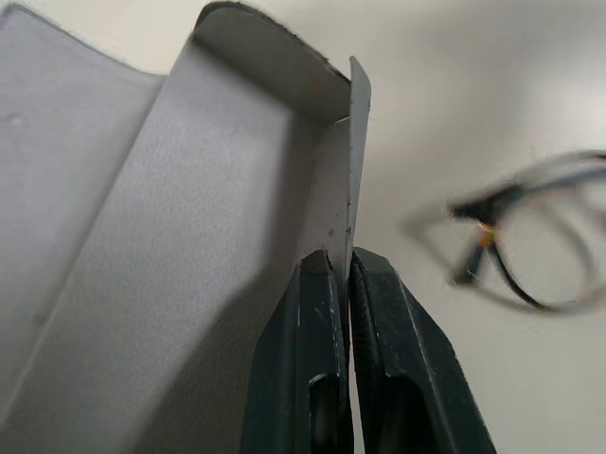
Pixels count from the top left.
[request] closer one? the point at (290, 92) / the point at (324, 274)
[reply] The point at (324, 274).
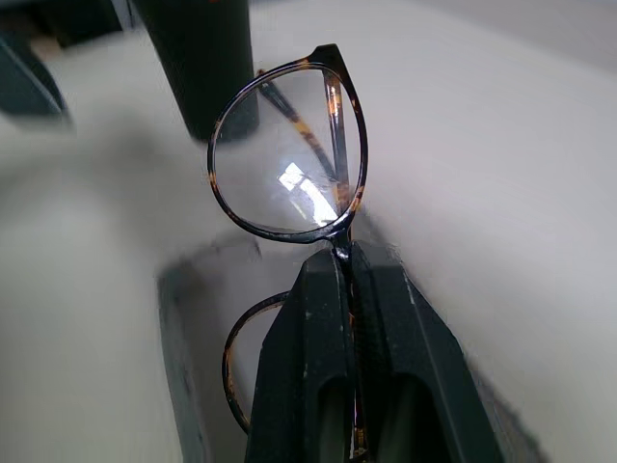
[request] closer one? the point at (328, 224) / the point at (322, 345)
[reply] The point at (322, 345).
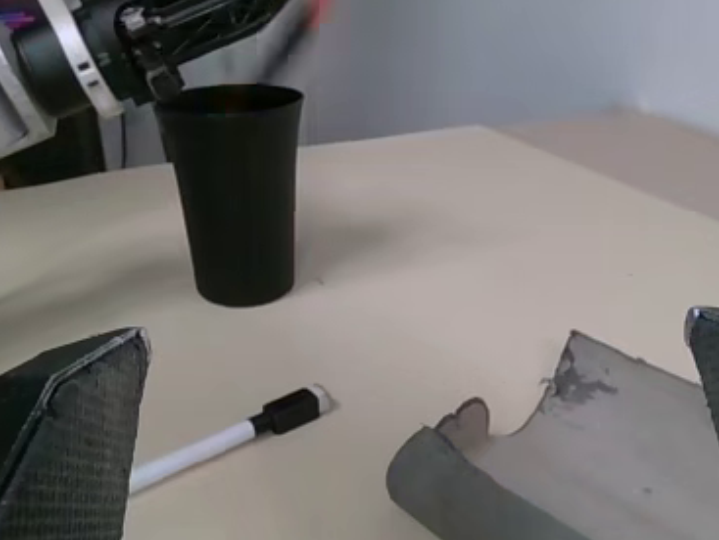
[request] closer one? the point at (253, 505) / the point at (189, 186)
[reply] The point at (253, 505).
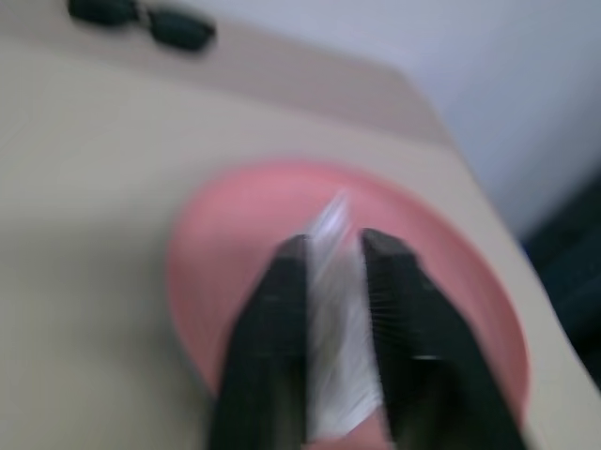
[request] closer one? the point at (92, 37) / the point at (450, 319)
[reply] The point at (450, 319).
